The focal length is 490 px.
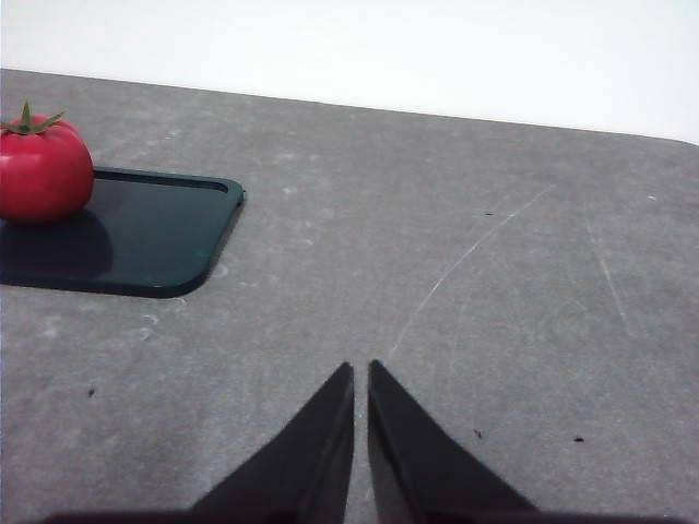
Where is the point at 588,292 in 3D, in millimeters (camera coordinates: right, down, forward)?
(173, 24, 372)

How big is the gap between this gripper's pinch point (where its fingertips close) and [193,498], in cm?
13.1

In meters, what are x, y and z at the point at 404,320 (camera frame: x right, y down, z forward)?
(0.030, 0.039, 0.320)

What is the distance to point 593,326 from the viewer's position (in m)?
0.337

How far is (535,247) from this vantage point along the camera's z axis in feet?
1.375

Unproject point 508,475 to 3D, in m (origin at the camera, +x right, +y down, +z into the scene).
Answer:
(0.071, 0.102, 0.234)

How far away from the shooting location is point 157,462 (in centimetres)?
22.0

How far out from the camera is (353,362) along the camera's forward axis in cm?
28.4

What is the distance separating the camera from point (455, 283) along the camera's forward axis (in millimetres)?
363

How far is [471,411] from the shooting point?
0.264m

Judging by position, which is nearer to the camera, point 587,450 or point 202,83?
point 587,450

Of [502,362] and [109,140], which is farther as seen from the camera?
[109,140]

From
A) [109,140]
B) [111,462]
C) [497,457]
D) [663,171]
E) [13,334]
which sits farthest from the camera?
[663,171]

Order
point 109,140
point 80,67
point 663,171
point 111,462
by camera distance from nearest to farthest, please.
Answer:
1. point 111,462
2. point 109,140
3. point 663,171
4. point 80,67

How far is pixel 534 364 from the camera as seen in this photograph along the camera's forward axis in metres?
0.300

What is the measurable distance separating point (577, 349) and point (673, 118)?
1.843 feet

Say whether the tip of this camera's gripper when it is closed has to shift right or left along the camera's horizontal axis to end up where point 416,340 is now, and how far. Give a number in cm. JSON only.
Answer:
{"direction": "right", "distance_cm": 3.5}

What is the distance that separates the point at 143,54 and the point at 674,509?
0.724 meters

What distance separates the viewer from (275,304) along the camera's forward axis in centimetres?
32.0

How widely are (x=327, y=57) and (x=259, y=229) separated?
1.198 feet

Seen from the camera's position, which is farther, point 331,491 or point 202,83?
point 202,83

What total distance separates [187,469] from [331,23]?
1.906ft

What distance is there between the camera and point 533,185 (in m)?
0.531

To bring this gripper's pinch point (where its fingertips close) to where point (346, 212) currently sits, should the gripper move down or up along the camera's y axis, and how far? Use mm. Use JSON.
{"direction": "up", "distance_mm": 72}

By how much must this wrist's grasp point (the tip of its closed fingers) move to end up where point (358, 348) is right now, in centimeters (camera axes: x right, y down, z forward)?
(-0.1, 2.3, 17.1)

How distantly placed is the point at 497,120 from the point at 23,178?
0.587 meters

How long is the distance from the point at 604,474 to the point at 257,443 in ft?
0.553
